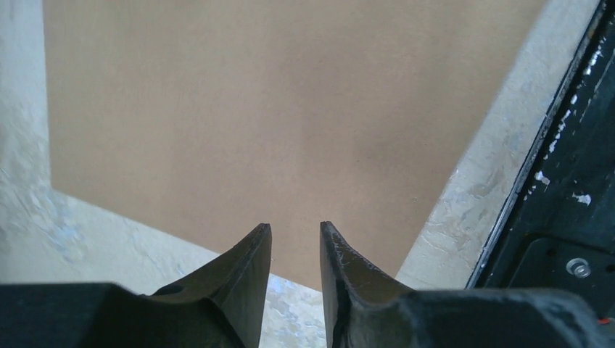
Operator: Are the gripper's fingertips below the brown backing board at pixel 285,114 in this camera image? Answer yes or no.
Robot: yes
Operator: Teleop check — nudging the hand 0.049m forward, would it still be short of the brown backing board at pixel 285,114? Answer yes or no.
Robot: yes
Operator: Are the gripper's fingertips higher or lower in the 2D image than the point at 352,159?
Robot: lower
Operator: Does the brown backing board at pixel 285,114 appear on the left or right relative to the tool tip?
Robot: left
